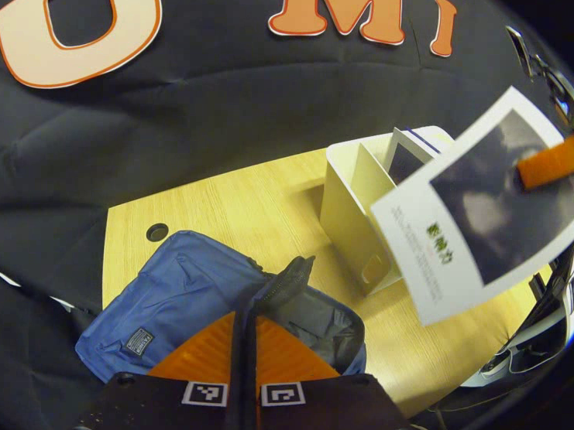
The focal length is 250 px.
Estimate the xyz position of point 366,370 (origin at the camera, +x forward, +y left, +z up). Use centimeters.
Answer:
(31.7, -14.7, -28.4)

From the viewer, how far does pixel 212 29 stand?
10.49 inches

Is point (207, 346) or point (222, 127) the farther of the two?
point (222, 127)

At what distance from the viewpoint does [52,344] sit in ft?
1.067

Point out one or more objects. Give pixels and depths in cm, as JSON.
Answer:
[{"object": "bookshelf", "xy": [356, 216], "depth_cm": 38.4}]

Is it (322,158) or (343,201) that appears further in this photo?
(322,158)

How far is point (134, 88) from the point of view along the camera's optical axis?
0.300m

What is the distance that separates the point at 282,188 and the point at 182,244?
31.5cm

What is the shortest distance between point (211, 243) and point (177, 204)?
0.256 meters

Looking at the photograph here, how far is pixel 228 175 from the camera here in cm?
61.5

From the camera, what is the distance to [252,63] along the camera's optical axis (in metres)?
0.359

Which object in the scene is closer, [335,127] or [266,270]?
[266,270]

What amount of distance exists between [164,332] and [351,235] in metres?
0.341

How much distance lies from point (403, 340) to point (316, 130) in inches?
22.49

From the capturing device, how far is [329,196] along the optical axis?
1.475 ft

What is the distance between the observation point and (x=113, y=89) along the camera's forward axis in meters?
0.279

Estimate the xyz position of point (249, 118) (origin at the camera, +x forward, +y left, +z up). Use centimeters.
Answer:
(48.3, 7.1, 23.2)

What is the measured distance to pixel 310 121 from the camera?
569 millimetres
